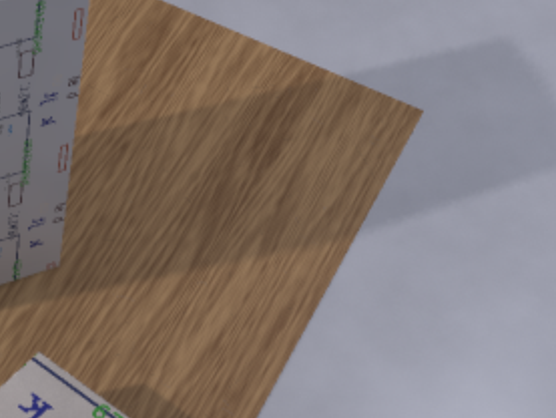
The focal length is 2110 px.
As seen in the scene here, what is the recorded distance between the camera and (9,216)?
816 mm

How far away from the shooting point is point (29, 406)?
0.772 meters

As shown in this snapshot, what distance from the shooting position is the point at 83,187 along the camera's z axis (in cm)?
88.8

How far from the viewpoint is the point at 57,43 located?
0.751m

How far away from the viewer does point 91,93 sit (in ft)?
3.027

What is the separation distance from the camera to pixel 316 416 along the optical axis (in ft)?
2.734
